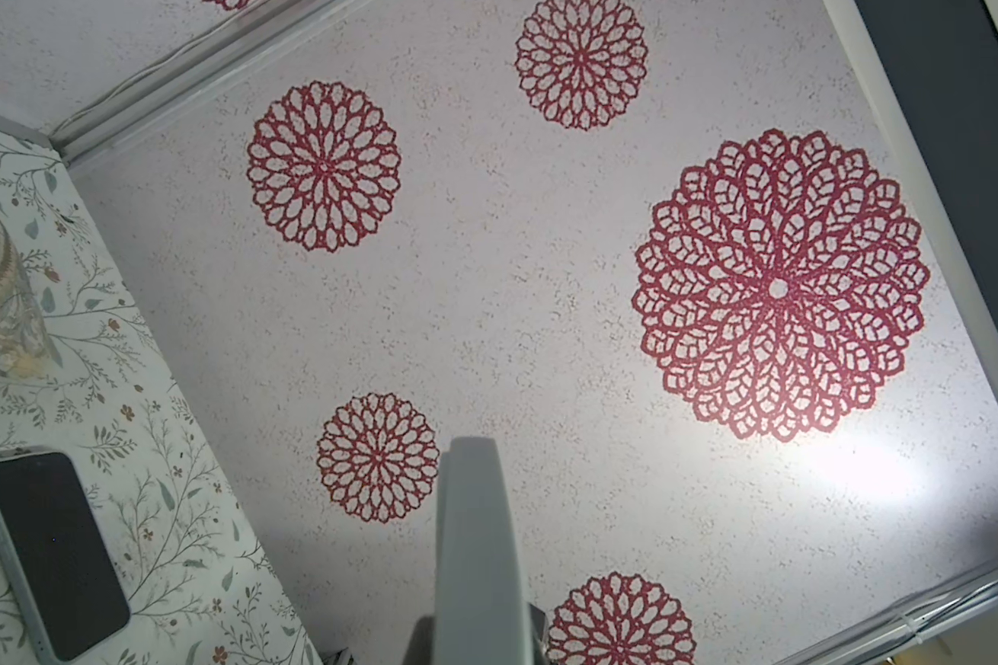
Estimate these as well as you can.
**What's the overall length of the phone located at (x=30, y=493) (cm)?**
About 14.9 cm

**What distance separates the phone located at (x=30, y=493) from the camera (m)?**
About 0.386 m

